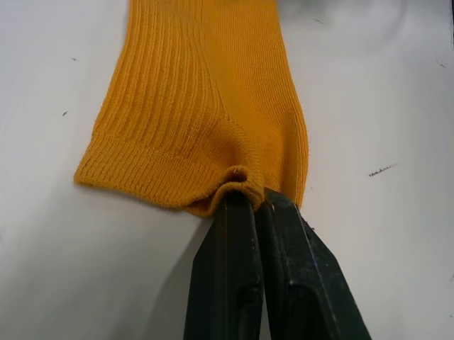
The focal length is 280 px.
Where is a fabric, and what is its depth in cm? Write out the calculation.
Location: (199, 120)
Edges: (101, 108), (300, 108)
Size in the image = 300 - 101 = 199 px
Physical size ~ 7.9 cm
Distance from the camera = focal length * physical size / size in the image = 280 * 7.9 / 199 = 11.1 cm
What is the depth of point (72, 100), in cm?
11.6
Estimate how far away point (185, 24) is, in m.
0.13
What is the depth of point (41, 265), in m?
0.09
